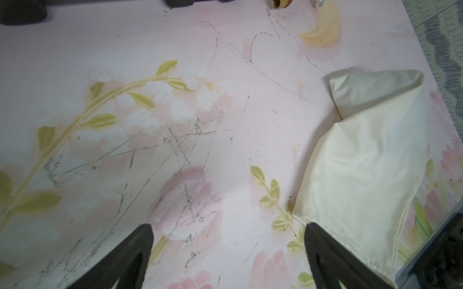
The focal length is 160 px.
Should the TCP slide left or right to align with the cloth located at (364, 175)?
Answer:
Right.
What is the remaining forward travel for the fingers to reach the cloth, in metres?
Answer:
Approx. 0.154 metres.
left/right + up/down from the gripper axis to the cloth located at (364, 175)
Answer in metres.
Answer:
Right by 0.226 metres; down by 0.082 metres.
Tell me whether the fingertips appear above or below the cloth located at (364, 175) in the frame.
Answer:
Below.
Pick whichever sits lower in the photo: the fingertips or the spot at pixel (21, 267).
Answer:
The spot at pixel (21, 267).
